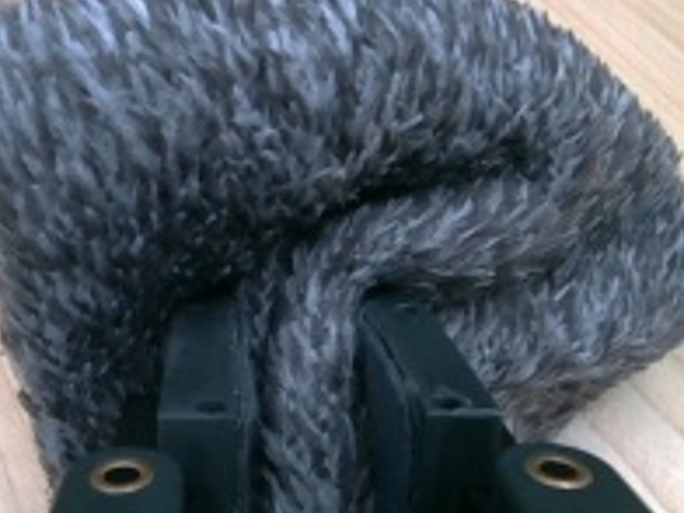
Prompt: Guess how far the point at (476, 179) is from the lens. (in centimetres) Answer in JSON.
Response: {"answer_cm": 9.8}

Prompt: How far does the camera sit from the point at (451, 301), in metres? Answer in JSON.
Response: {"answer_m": 0.103}

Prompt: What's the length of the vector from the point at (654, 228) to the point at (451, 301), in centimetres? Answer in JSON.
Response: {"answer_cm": 3.5}

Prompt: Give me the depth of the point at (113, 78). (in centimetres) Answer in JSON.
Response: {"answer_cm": 8.0}

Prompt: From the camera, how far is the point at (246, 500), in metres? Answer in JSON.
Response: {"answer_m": 0.076}

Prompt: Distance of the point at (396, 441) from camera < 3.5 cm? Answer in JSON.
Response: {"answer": false}

